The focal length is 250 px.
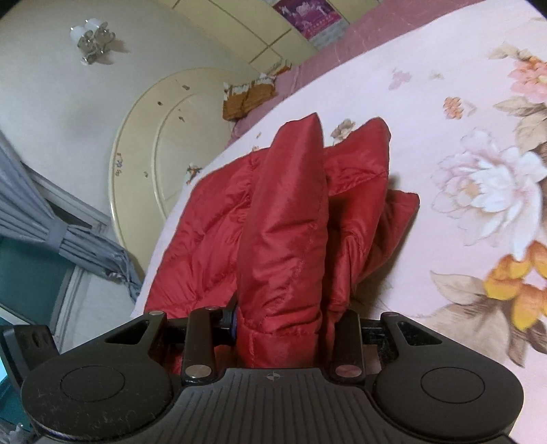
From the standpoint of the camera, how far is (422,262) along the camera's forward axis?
0.159 meters

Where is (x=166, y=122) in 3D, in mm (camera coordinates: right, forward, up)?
(-574, 1179, 606)

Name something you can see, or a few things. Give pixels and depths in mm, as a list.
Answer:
- headboard [144, 143]: 1062 mm

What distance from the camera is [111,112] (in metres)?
1.023

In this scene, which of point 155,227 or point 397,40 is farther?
point 155,227

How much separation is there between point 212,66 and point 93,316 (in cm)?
185.7

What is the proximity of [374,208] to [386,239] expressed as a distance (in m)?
0.032

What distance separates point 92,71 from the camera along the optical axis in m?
0.940

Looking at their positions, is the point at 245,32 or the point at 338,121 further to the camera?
the point at 245,32

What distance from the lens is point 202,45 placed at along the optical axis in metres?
1.605

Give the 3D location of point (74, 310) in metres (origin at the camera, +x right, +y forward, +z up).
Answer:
(-0.777, 0.738, -0.287)

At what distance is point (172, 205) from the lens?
3.622ft

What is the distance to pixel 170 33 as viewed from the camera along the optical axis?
1397 millimetres

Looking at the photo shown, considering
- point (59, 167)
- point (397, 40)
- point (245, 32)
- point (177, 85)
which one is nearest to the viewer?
point (397, 40)

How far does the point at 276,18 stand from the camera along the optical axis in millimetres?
1567

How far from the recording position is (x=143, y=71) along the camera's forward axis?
119.5 centimetres

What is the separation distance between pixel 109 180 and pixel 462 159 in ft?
3.776

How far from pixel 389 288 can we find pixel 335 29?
2307 mm
